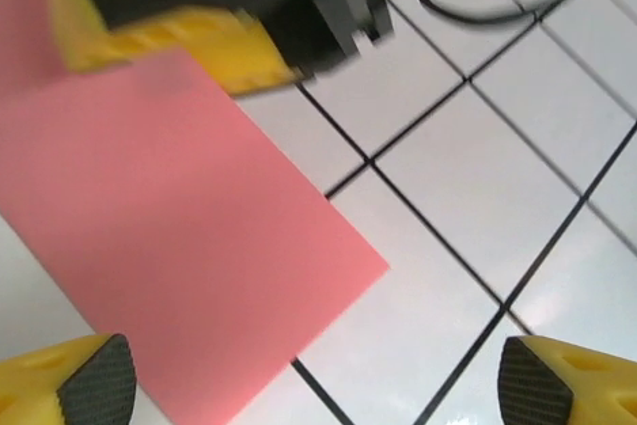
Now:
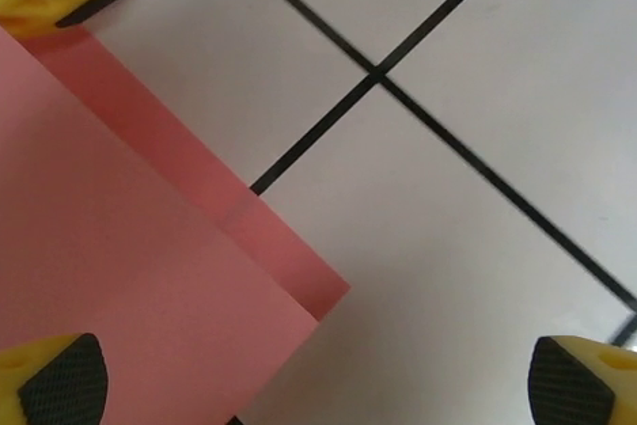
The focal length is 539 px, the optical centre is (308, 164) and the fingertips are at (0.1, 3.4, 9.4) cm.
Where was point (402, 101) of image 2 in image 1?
[383, 178]
